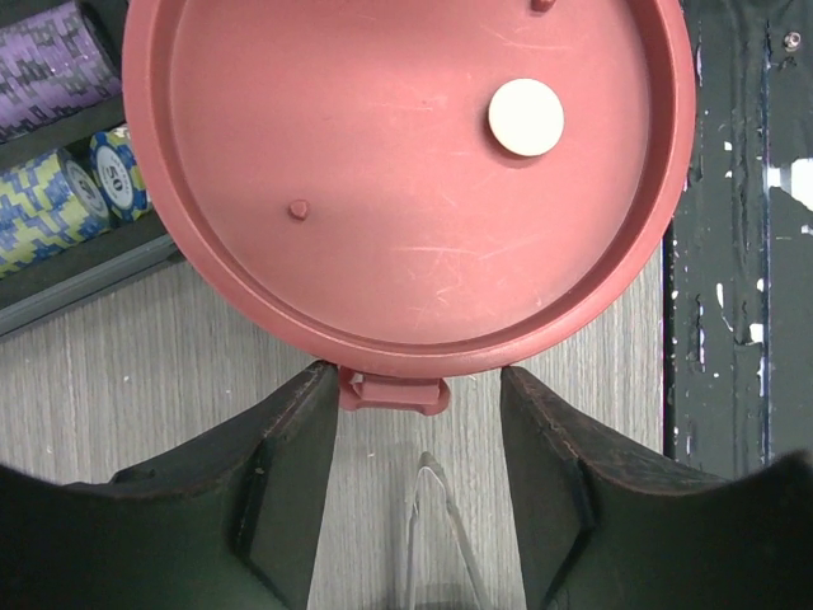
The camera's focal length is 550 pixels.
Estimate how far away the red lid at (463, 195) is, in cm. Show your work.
Real size ≈ 13.4 cm
Endpoints: (153, 195), (678, 195)
Size in the image = 678 - 153 = 525 px
Distance = focal length × real size / size in the image = 550 × 13.4 / 525 = 14.0 cm
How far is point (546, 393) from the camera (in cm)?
12.0
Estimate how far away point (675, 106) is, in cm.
14.8
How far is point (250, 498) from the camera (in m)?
0.076
